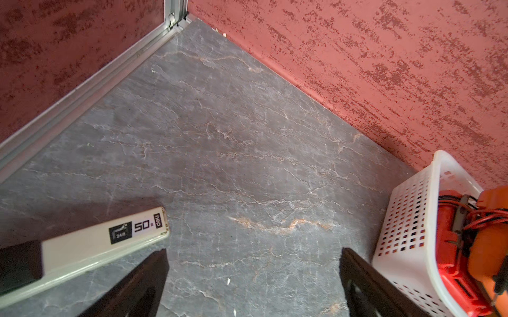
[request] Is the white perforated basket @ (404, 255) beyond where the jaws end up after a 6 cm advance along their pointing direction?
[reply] Yes.
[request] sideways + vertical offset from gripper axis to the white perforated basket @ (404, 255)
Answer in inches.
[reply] Right: 8.0 in and down: 5.1 in.
